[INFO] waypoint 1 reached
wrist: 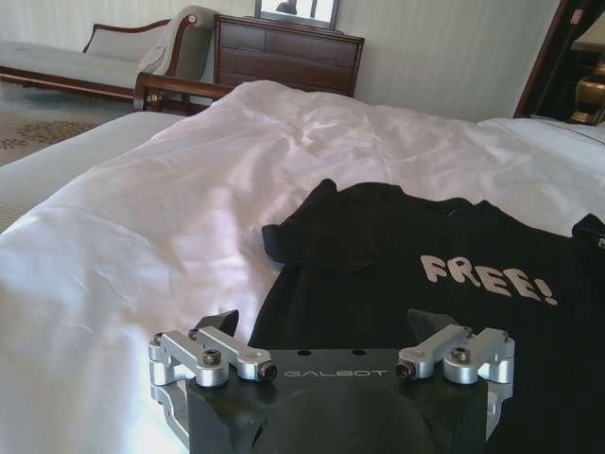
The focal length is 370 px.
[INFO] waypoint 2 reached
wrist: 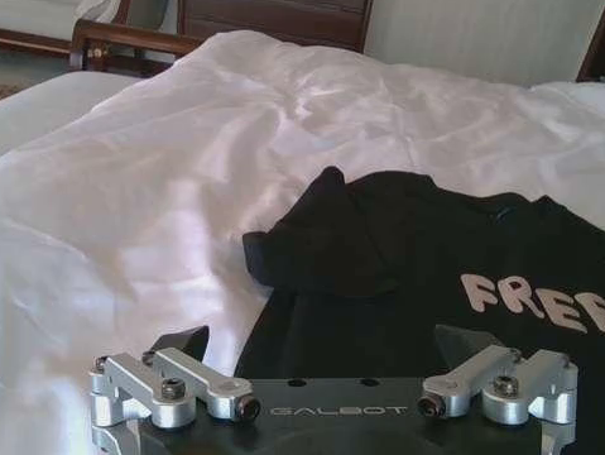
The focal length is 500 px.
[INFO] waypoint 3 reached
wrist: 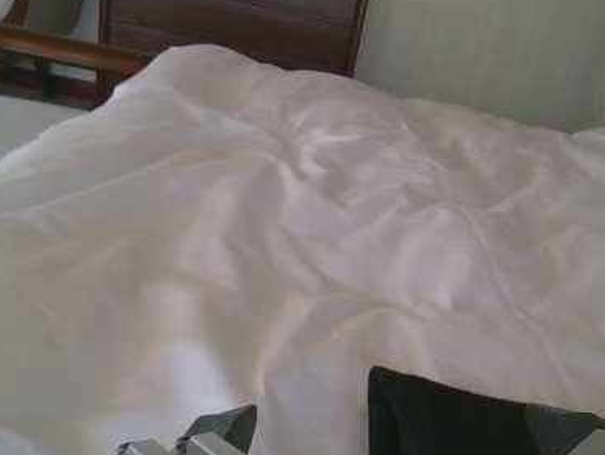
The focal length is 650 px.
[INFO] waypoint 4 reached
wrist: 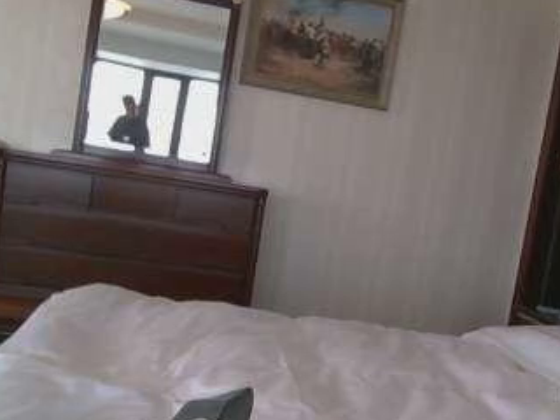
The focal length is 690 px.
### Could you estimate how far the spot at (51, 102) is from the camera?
353.4cm

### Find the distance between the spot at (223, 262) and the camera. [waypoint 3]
51.3cm

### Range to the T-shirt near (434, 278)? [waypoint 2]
45.2cm

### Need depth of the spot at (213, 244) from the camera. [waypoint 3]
54.0cm

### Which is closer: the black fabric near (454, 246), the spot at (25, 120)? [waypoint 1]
the black fabric near (454, 246)

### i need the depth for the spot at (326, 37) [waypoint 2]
297.3cm

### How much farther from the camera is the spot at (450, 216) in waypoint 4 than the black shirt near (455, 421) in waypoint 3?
345.6cm

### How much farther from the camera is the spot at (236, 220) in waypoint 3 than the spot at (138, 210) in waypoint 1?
16.8cm

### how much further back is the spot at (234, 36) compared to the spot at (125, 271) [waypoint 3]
251.2cm

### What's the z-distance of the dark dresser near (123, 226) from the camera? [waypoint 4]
314.5cm

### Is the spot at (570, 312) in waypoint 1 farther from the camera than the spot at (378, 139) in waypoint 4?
no

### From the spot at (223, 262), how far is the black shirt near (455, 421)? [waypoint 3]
23.4cm

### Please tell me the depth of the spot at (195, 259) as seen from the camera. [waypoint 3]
51.3cm

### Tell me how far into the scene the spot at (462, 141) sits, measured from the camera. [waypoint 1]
114.6cm

